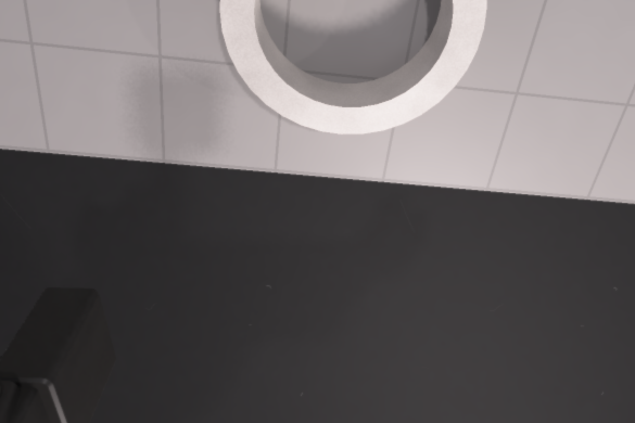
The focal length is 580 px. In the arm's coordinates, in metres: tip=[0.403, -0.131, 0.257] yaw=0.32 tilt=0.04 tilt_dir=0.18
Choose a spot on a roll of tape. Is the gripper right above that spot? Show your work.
Roll of tape: pixel (399, 85)
Where the gripper would land: (349, 42)
Gap right in the image ~ 0.020 m
Gap up in the image ~ -0.013 m
Image right, in the arm's axes = (cos(yaw), sin(yaw)) = (cos(0.32), sin(0.32)) = (0.949, 0.315)
Image up, in the arm's axes = (-sin(yaw), cos(yaw)) = (-0.315, 0.949)
Move = gap right * image right + gap up * image up = 0.020 * (0.949, 0.315) + (-0.013) * (-0.315, 0.949) = (0.023, -0.006) m
Goal = tip + move = (0.403, -0.131) + (0.023, -0.006) = (0.426, -0.137) m
Distance to move = sqrt(0.023**2 + (-0.006)**2) = 0.024 m
Lined up (within 0.02 m)? 0.024 >= 0.02, so no
